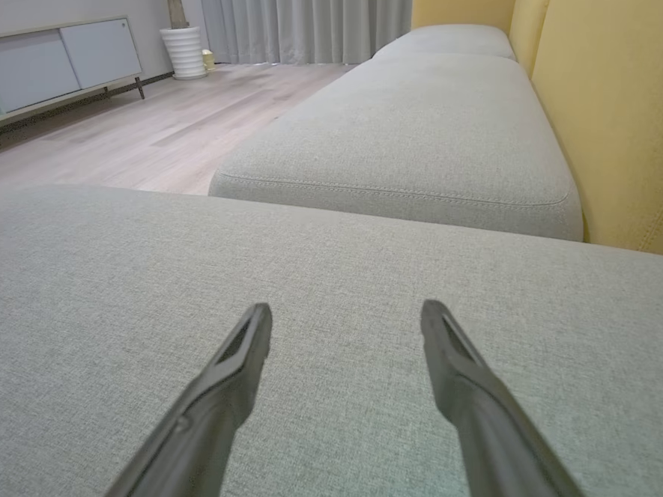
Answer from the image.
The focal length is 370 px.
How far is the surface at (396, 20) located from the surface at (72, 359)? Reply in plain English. Approximately 372 cm.
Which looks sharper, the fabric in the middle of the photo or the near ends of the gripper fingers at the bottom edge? The fabric in the middle looks sharper, while the near ends of the gripper fingers are blurry.
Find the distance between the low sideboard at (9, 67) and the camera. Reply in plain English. Estimated at 188 cm.
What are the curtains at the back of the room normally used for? They are normally used to cover a window, blocking light and giving privacy.
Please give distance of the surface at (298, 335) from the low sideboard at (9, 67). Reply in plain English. ~249 cm
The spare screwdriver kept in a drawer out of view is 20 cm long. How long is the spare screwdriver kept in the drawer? The spare screwdriver is 20 cm long.
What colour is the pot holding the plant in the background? White
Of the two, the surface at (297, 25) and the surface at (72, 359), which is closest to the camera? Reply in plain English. Pretty sure it's the surface at (72, 359).
